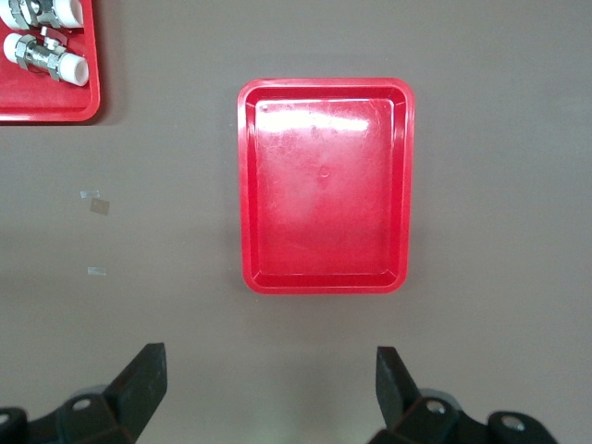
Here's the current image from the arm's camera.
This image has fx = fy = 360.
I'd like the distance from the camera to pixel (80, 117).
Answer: 0.539 m.
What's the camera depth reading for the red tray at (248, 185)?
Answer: 0.552 m.
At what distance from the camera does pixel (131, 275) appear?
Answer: 0.611 m.
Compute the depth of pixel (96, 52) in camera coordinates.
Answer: 0.526 m.
